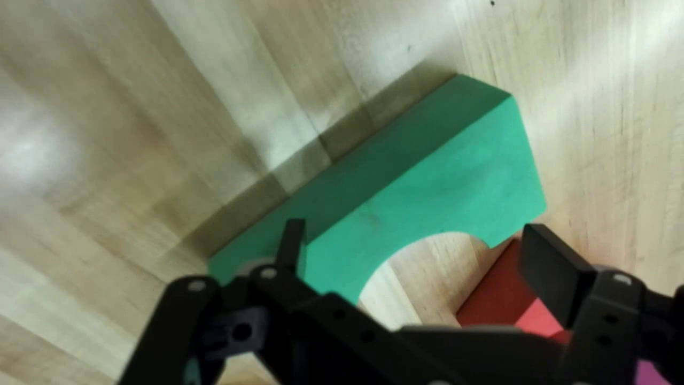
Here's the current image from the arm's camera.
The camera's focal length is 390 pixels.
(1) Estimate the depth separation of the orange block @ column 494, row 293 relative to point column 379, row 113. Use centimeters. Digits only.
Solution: 7.7
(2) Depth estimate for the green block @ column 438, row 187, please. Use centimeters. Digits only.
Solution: 16.4
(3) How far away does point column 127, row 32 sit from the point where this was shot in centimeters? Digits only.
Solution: 13.5
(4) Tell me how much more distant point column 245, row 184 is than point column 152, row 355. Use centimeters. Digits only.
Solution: 9.6
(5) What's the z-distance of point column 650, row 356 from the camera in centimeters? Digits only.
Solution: 11.4
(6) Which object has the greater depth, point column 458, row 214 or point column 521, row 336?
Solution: point column 458, row 214
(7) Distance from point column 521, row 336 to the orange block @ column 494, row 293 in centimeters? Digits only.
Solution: 17.9
